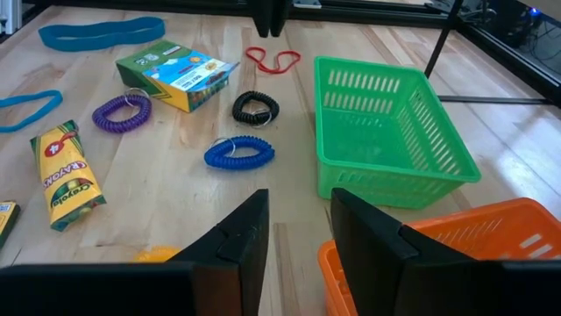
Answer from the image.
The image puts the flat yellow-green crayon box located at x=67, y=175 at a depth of 20 cm.
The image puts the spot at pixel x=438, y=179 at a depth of 19 cm.
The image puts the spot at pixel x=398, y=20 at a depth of 54 cm.
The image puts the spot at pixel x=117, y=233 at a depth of 20 cm.
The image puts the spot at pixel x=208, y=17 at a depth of 48 cm.
